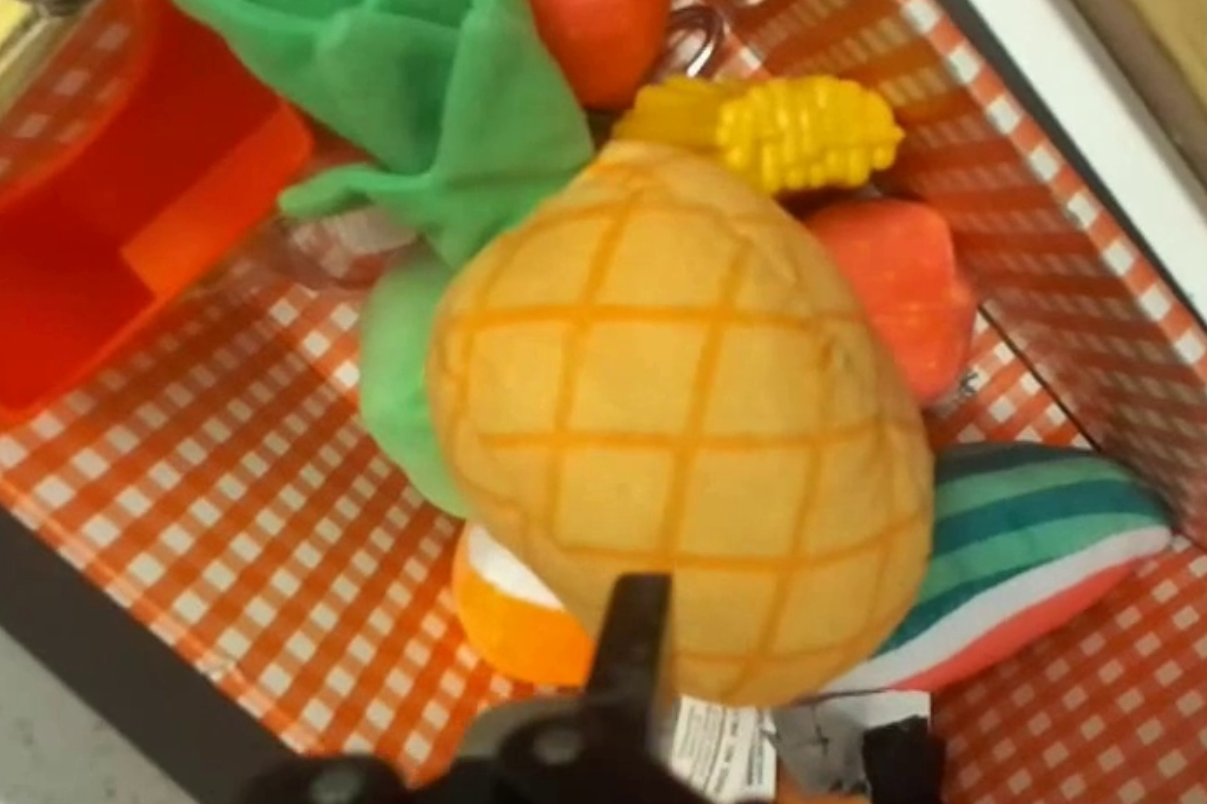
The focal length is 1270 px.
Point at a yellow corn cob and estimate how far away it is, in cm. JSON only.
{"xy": [798, 138], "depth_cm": 23.3}
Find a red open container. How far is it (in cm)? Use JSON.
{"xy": [106, 250], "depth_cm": 24.7}
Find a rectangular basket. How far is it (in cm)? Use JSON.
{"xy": [219, 494], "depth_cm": 26.2}
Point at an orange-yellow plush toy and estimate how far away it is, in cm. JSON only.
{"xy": [688, 403], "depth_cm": 19.0}
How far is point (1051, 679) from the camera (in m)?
0.31
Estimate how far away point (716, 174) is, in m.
0.21
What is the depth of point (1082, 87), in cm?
21.2
